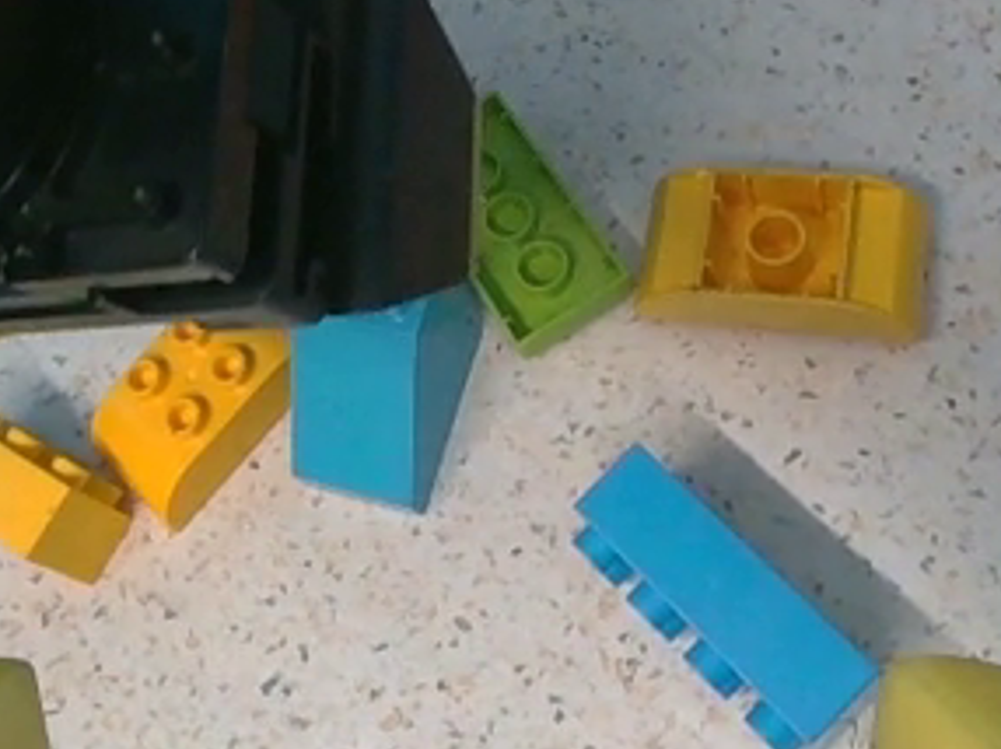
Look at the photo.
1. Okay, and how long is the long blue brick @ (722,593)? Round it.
0.06 m.
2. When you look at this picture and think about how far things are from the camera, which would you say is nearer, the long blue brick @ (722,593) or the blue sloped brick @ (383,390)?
The long blue brick.
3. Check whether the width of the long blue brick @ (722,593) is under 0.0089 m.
No.
